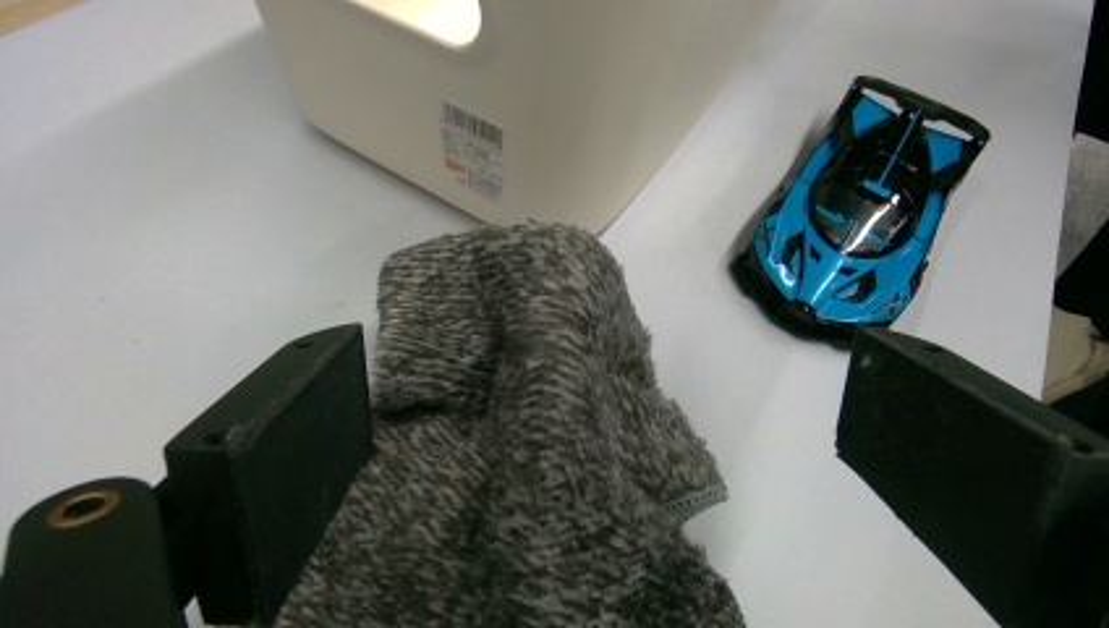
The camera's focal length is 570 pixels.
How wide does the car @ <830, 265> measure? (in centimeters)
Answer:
I'd put it at 6.5 centimeters.
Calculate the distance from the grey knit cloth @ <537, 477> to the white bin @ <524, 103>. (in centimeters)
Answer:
Just about 11.6 centimeters.
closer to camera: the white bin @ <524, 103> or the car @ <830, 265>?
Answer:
The white bin.
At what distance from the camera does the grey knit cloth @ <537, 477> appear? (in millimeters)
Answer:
Approximately 110 millimeters.
